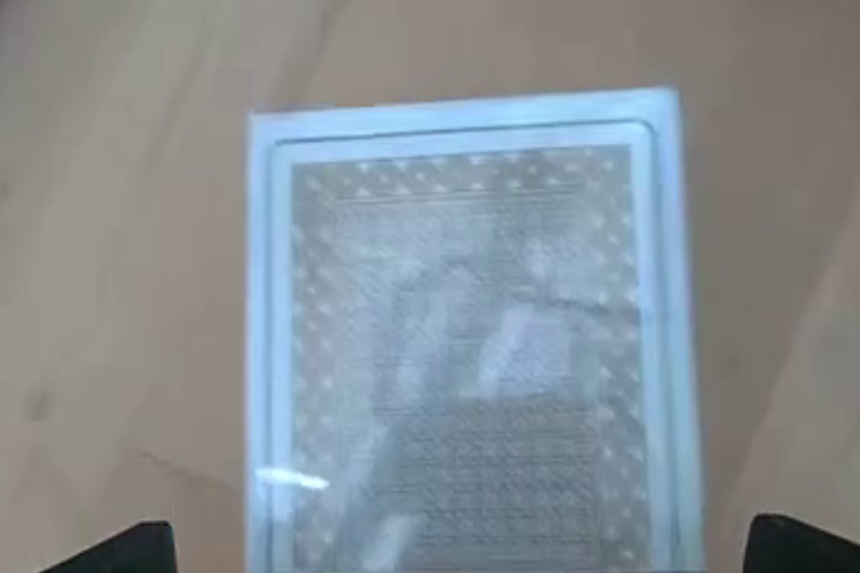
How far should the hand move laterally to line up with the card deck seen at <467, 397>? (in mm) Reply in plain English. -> Measured sideways from the fingers, the position of the card deck seen at <467, 397> is 2 mm to the right.
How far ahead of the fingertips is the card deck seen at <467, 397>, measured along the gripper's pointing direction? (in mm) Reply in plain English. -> The remaining forward travel before the fingers are even with the card deck seen at <467, 397> is 13 mm.
